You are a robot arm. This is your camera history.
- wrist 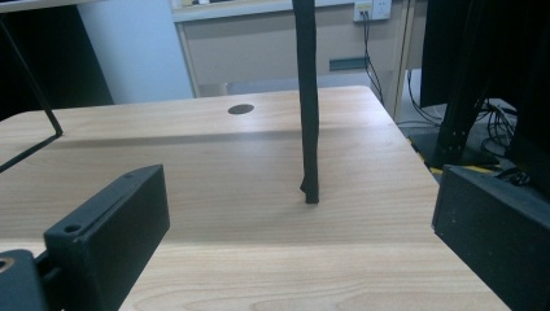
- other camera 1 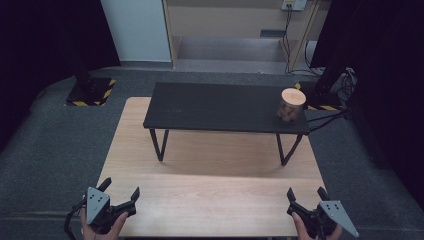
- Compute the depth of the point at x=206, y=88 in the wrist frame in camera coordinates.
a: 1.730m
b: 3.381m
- a
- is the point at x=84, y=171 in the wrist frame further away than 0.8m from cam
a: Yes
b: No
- b
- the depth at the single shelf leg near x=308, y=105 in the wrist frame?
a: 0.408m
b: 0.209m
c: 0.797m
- b
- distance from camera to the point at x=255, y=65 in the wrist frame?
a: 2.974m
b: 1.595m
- b
